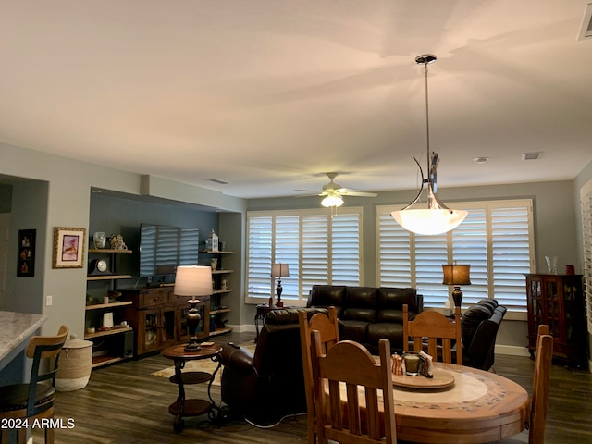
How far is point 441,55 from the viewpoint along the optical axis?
2.46m

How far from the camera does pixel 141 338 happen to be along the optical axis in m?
6.14

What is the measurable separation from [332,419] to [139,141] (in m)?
3.35

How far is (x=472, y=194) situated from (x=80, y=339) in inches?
243

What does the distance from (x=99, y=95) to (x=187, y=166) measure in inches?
93.6

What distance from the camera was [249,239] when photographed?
8648mm

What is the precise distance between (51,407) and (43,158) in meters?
3.12

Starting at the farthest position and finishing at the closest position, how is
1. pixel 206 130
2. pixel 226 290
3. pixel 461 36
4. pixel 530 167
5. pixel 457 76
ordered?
1. pixel 226 290
2. pixel 530 167
3. pixel 206 130
4. pixel 457 76
5. pixel 461 36

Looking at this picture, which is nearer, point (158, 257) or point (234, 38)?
point (234, 38)

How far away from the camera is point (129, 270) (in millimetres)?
6625

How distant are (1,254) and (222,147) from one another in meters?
3.38

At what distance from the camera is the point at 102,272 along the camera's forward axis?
19.0ft

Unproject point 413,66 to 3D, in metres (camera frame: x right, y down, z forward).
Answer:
(0.72, -0.97, 2.60)

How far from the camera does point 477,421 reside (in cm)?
192

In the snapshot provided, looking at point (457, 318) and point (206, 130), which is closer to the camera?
point (457, 318)

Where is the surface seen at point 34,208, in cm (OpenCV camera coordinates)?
(-301, -15, 484)

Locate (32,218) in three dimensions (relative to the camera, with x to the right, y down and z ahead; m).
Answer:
(-3.04, -0.04, 4.85)

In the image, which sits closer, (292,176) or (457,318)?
(457,318)

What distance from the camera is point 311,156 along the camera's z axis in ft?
16.4

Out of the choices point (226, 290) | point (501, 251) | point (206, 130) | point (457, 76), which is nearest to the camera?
point (457, 76)

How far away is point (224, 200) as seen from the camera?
7949 mm

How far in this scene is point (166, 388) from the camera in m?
4.78

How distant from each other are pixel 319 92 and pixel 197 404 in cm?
304
